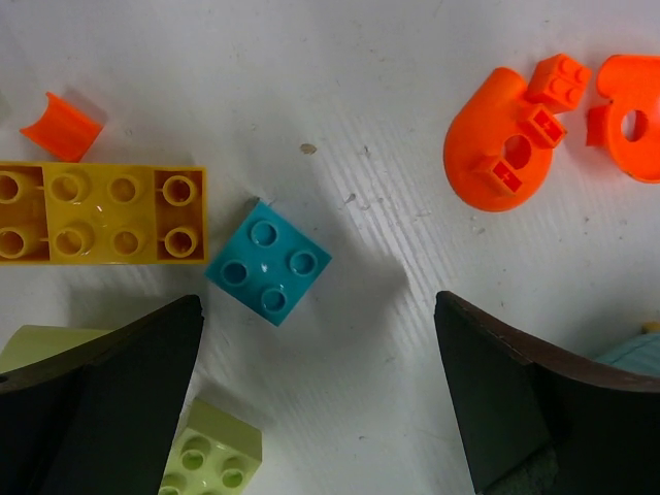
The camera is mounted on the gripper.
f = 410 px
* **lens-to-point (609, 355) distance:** 6.6 inches
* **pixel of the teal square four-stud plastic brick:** (269, 260)
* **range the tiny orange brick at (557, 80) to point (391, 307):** 4.2 inches
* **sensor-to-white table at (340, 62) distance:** 5.8 inches
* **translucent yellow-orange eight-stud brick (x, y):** (98, 213)
